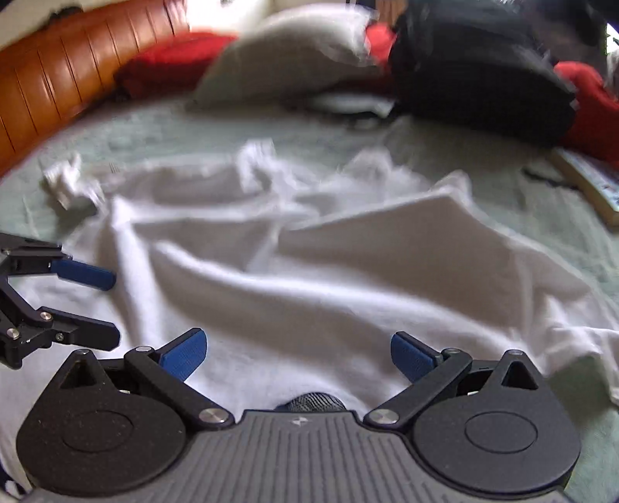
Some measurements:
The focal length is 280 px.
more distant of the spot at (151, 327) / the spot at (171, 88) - The spot at (171, 88).
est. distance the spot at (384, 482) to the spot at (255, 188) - 27.1 cm.
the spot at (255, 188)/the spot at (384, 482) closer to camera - The spot at (384, 482).
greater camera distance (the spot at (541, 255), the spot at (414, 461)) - The spot at (541, 255).
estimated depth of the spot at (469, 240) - 18.1 cm.
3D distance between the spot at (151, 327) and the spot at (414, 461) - 19.4 cm.
